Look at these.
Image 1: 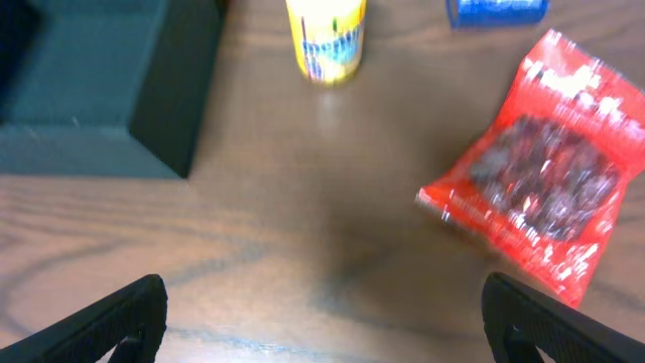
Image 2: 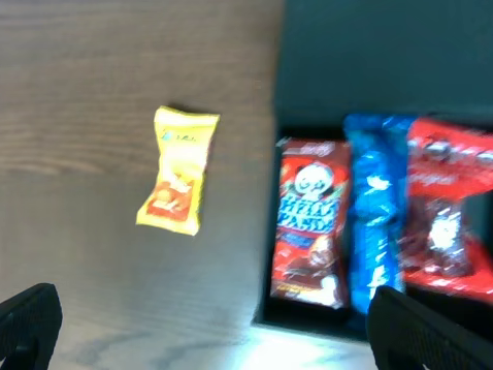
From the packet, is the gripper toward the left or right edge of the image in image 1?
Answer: left
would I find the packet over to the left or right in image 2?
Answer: left
